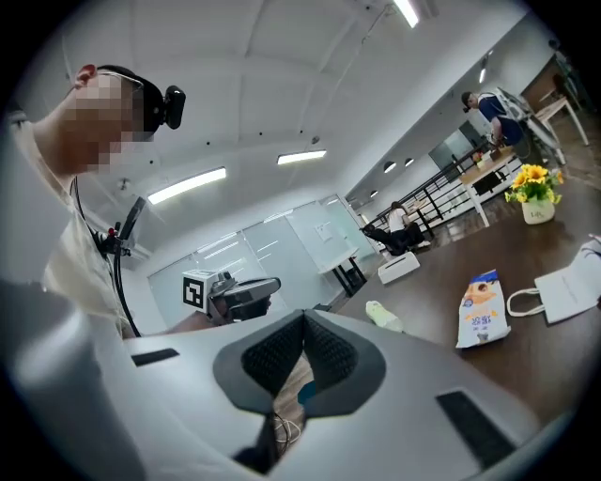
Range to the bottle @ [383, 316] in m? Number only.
0.39
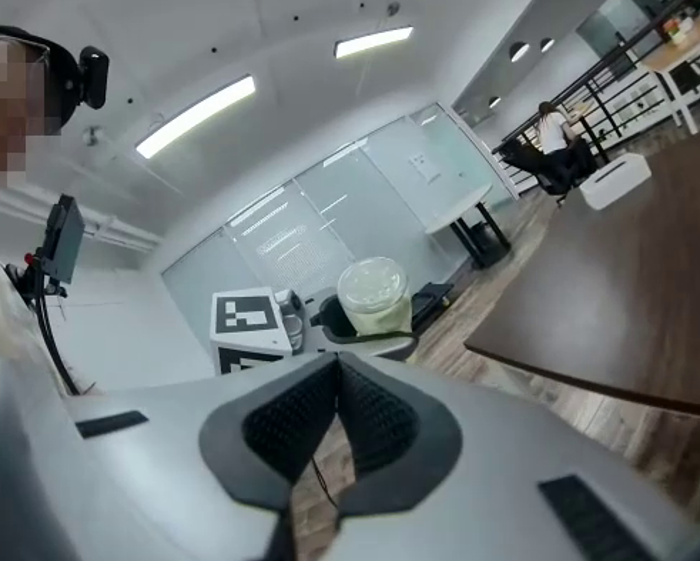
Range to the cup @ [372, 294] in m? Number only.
0.19
